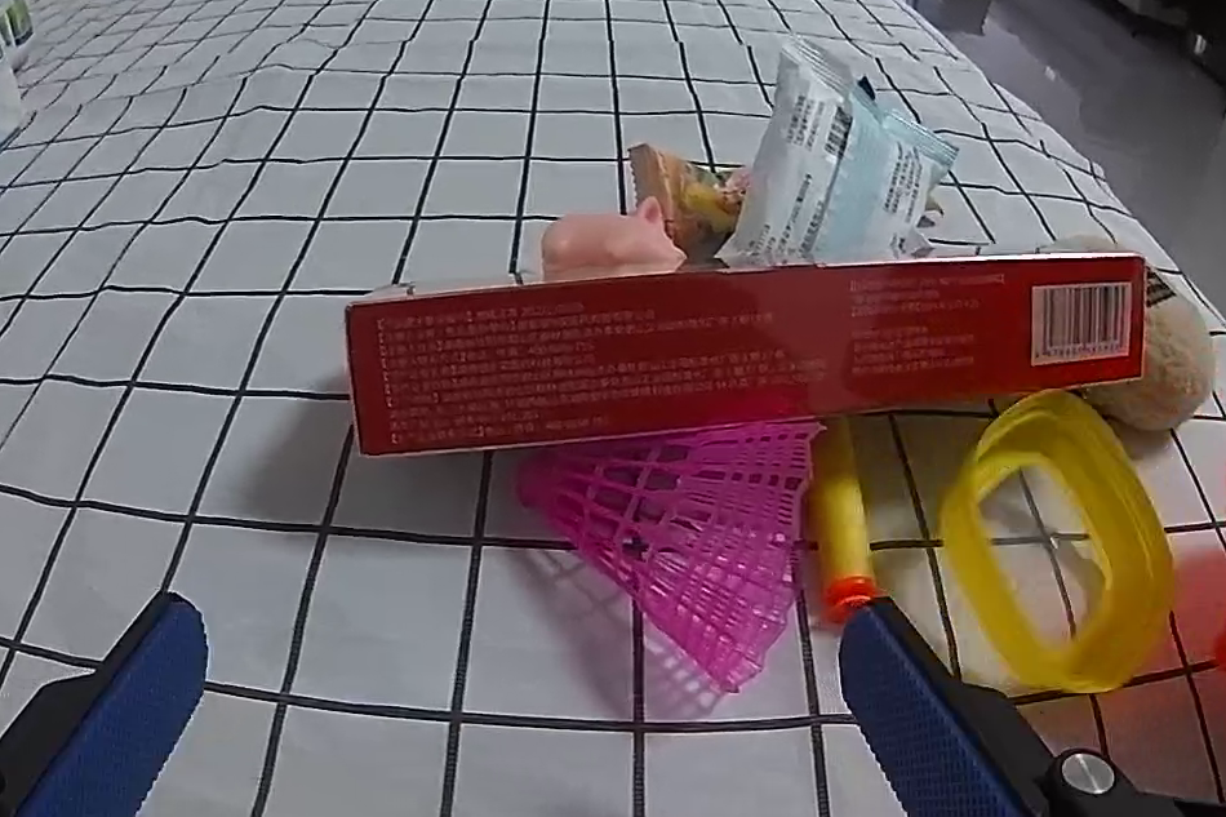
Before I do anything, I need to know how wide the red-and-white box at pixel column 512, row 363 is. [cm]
Roughly 3.4cm.

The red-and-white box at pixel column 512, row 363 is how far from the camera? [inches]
Around 6.7in.

